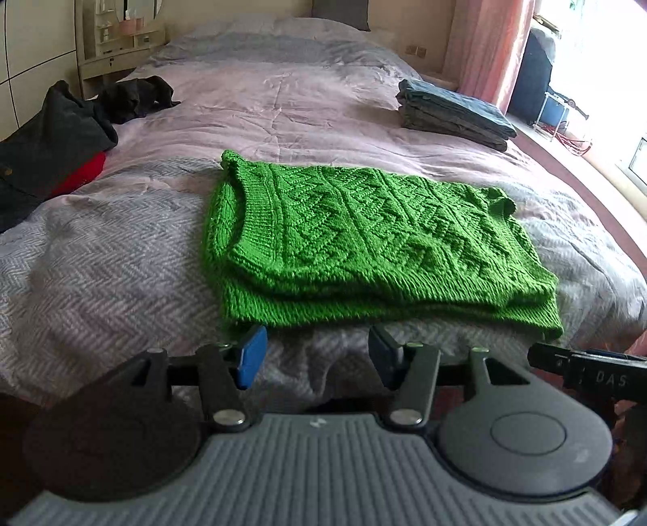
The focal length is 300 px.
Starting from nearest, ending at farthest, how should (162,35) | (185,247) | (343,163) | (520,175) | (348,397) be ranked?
(348,397) → (185,247) → (343,163) → (520,175) → (162,35)

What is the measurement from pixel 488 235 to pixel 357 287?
0.21 m

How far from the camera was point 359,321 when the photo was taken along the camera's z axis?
208mm

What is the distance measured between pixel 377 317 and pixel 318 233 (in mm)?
94

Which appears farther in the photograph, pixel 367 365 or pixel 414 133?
pixel 414 133

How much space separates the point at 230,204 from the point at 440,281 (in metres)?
0.20

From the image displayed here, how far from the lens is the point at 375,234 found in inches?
10.66

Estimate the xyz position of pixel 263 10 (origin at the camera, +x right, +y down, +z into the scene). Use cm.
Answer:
(-36.4, -163.4, 146.8)

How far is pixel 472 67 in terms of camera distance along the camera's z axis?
139.1 cm

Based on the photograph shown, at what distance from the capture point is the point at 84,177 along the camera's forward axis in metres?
0.36

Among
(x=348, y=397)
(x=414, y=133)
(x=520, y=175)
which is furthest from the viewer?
(x=414, y=133)

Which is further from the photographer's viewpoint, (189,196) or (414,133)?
(414,133)

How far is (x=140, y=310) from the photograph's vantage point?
0.618 ft

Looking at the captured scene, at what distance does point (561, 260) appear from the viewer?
0.32m

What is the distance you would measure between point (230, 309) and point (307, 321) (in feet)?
0.17

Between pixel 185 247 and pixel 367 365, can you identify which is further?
pixel 185 247

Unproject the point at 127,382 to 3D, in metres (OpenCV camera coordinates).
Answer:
(-0.053, 0.034, 0.067)

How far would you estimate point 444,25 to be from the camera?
1.60m

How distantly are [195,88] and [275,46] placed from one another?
0.77 meters

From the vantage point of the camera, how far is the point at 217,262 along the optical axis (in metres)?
0.22

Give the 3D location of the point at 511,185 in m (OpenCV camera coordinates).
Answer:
(0.370, -0.141, 0.485)

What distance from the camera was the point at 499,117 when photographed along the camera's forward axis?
672 millimetres

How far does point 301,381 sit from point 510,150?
0.83m
